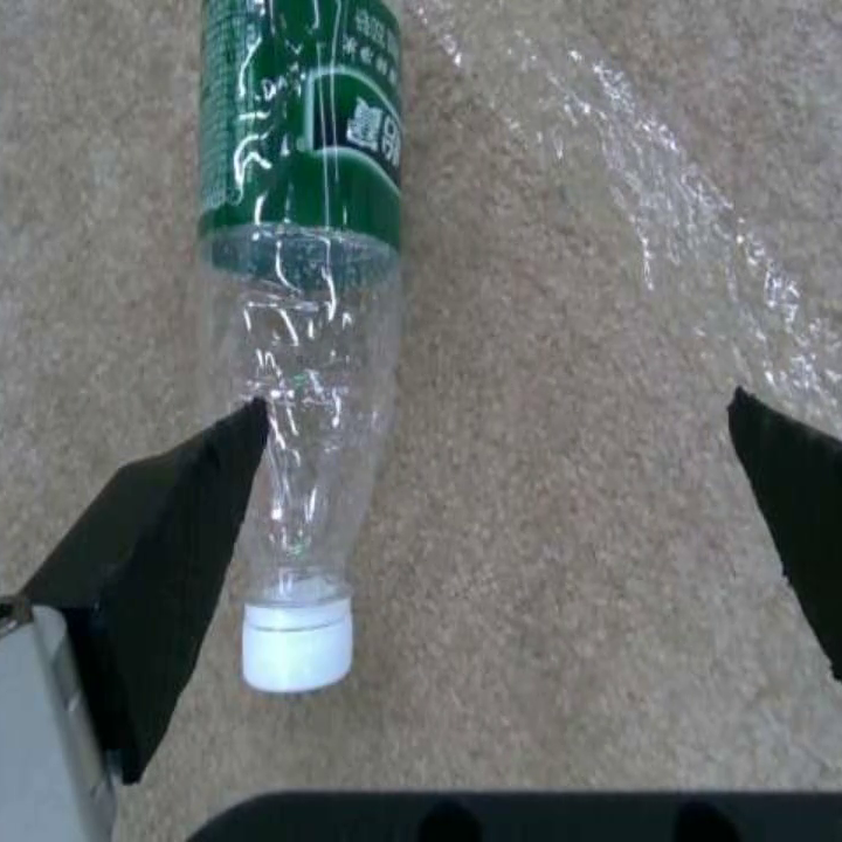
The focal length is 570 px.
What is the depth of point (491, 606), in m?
0.201
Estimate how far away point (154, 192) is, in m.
0.211
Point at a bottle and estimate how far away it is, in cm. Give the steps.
Location: (302, 350)
Endpoints: (202, 345), (399, 347)
Size in pixels = sqrt((399 - 202)**2 + (347 - 345)**2) = 197 px
Actual size ~ 5.6 cm
Depth = focal length * actual size / size in pixels = 570 * 5.6 / 197 = 16.2 cm
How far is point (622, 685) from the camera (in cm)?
19.9
